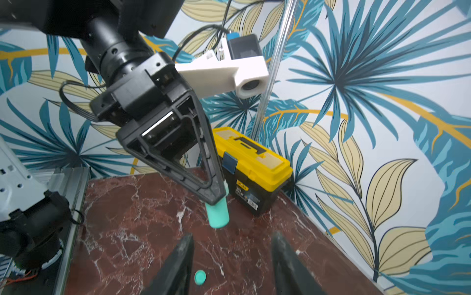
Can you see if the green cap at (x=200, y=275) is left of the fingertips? yes
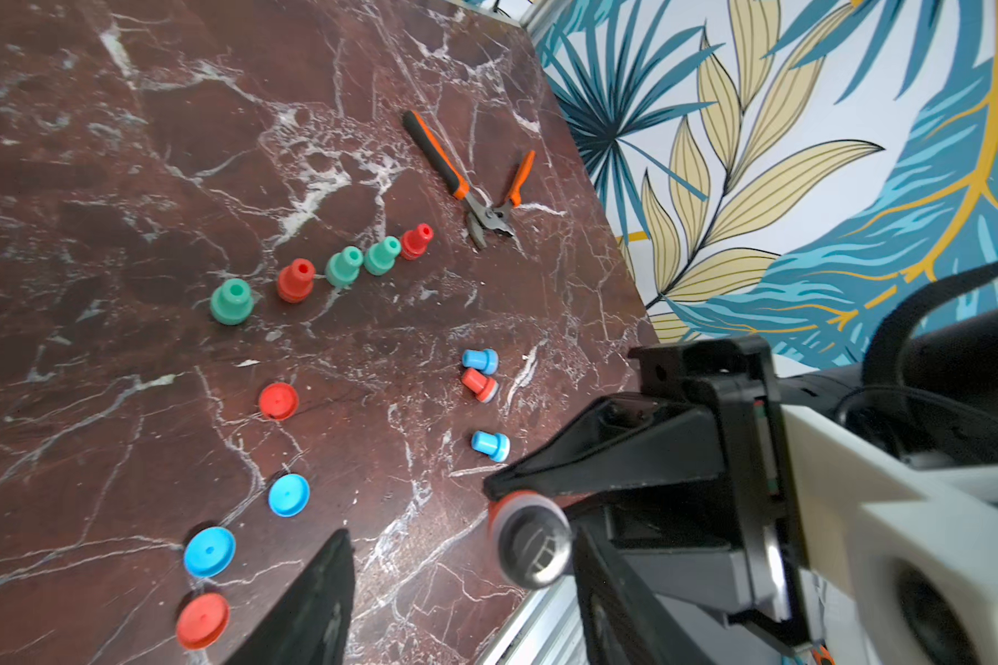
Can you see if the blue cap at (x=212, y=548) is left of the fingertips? yes
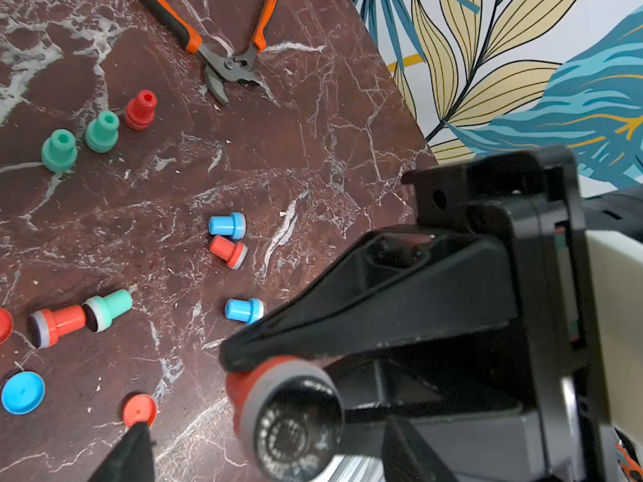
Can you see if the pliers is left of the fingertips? yes
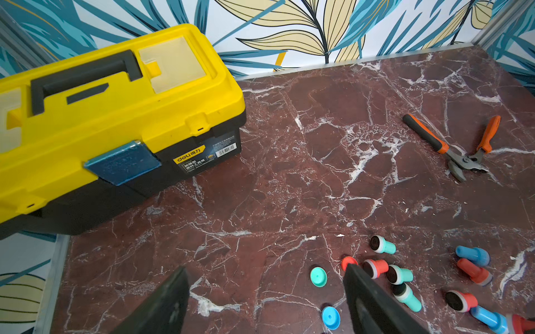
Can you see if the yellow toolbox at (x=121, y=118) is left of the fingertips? yes
